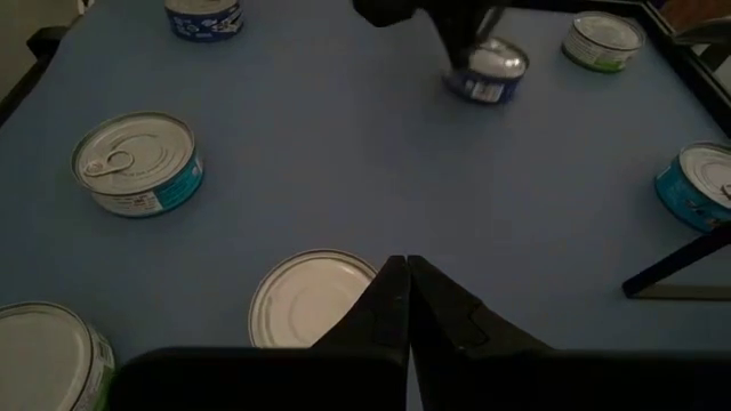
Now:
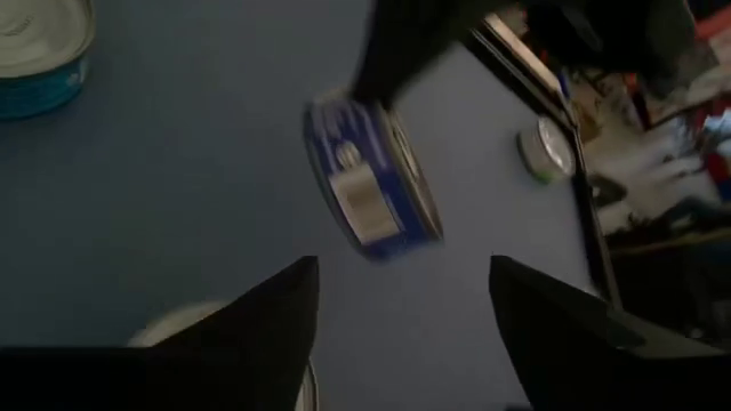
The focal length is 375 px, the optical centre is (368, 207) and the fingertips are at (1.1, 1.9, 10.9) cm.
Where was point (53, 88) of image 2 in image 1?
[187, 180]
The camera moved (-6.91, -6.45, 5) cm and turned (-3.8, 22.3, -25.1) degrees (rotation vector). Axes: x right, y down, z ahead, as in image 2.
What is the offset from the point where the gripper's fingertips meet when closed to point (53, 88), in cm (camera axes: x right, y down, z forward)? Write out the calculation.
In image 1: (187, 180)
Lens distortion: small
Without the rotation = (187, 180) rotated by (3.8, -22.3, 25.1) degrees = (2, 3)
Disparity in y = 3 − 88 = -85 px
Pixels from centre = 3 − 207 = -204 px
Depth = (focal length × move down − pixels from centre × move ahead) ÷ disparity = (375 × (-6.45) − (-204) × 5) ÷ (-85) = (-2418.75 − (-1020)) ÷ (-85) = -1398.75 ÷ (-85) = 16.5 cm
Right of the camera ≈ -14.1 cm
Down from the camera ≈ -5.3 cm
Offset = (right, down, depth) − fingertips = (-14.1, -5.3, 16.5) − (1.1, 1.9, 10.9) = (-15.2, -7.2, 5.6) cm
Between the fingers? no
